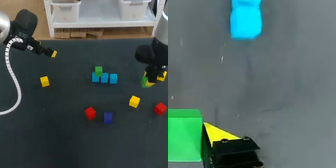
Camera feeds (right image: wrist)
Along the viewing direction, how far away is the green cube at pixel (x=177, y=140)? -> 87 mm
which is nearer, the spot at pixel (x=254, y=67) or the spot at pixel (x=174, y=151) -> The spot at pixel (x=174, y=151)
Which one is more in the foreground, the spot at pixel (x=232, y=140) or the spot at pixel (x=220, y=45)? -> The spot at pixel (x=232, y=140)
From the camera's point of view, how much farther is the spot at pixel (x=297, y=135) than the spot at pixel (x=225, y=1)? -> 41 mm
Distance, the spot at pixel (x=174, y=151) to the green cube at pixel (x=177, y=140)? -> 7 mm
